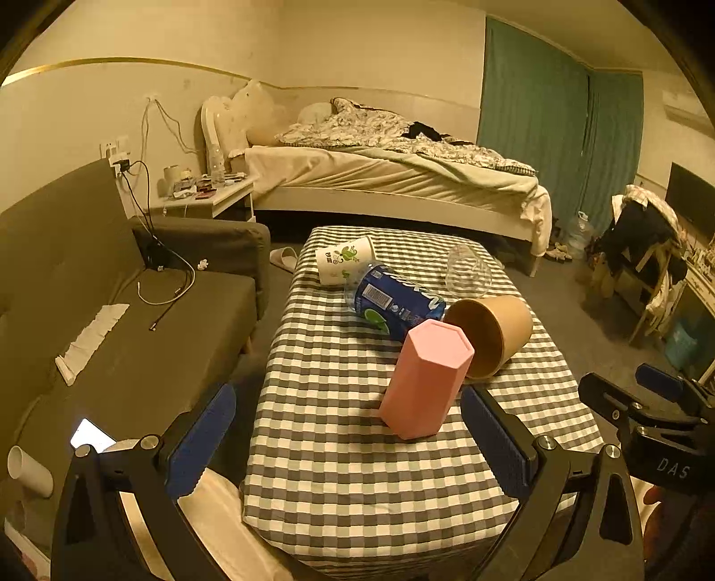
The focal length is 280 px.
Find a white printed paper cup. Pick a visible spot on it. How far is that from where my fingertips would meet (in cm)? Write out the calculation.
Where the fingertips would meet: pixel (347, 377), depth ≈ 13.1 cm
White printed paper cup: pixel (343, 259), depth ≈ 37.2 cm
Forward = object depth - fingertip depth = 37.2 - 13.1 = 24.1 cm
Right of the fingertips ≈ -0.5 cm
Down from the fingertips ≈ -9.9 cm
Straight-line distance = √(forward² + right² + down²) = √(24.1² + (-0.5)² + (-9.9)²) = 26.1 cm
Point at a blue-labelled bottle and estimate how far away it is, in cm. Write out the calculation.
Position in the image: (395, 301)
Opposite edges: (382, 332), (411, 282)
Size in pixels = √((411 - 382)² + (332 - 282)²) = 58 px
True size ≈ 6.7 cm
Distance = focal length × true size / size in pixels = 280 × 6.7 / 58 = 32.3 cm
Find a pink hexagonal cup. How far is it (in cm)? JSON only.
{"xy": [424, 377], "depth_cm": 18.6}
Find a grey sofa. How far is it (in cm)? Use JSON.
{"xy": [111, 304], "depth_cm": 63.8}
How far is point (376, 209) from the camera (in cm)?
143.5
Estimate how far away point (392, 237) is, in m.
0.567
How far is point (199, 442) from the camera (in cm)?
7.3
